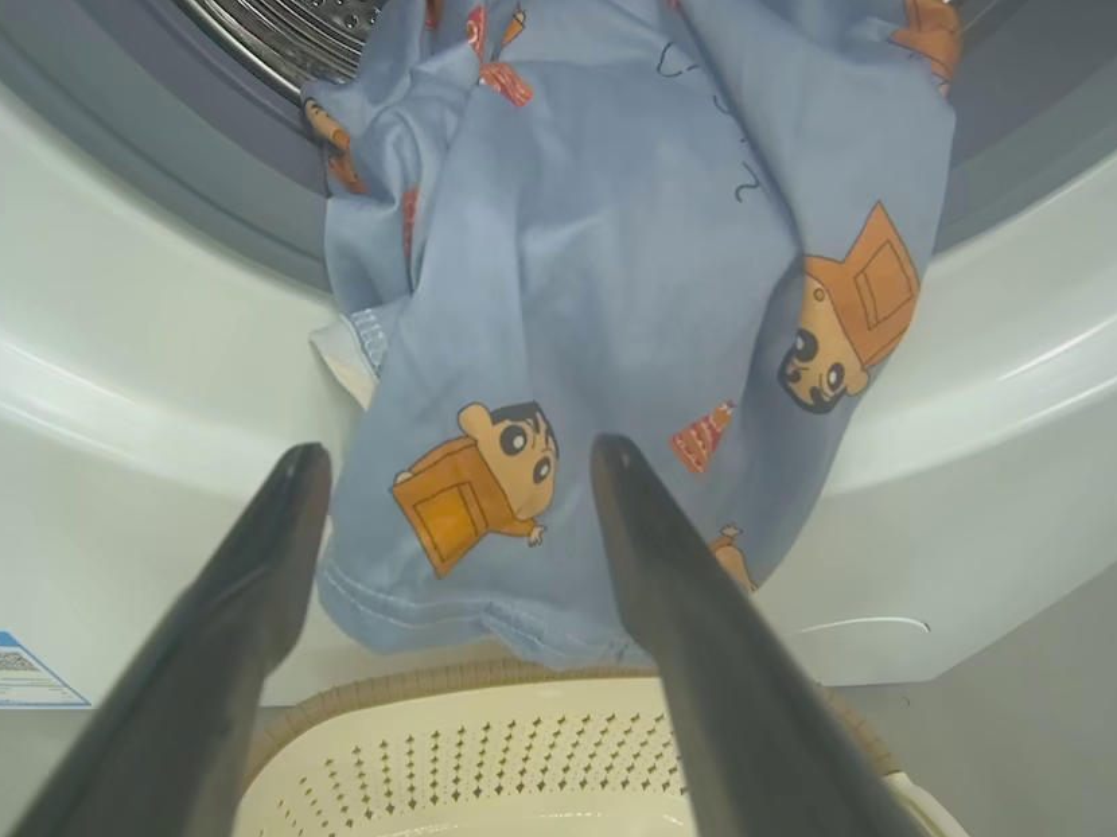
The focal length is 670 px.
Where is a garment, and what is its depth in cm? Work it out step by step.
Location: (637, 120)
Edges: (327, 248), (915, 300)
Apparent size = √((915 - 327)² + (300 - 248)²) = 590 px
Actual size ≈ 15.4 cm
Depth = focal length · actual size / apparent size = 670 · 15.4 / 590 = 17.5 cm
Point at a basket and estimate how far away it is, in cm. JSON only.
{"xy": [482, 748], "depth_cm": 32.0}
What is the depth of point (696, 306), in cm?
15.9
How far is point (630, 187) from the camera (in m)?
0.155
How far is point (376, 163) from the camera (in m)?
0.169
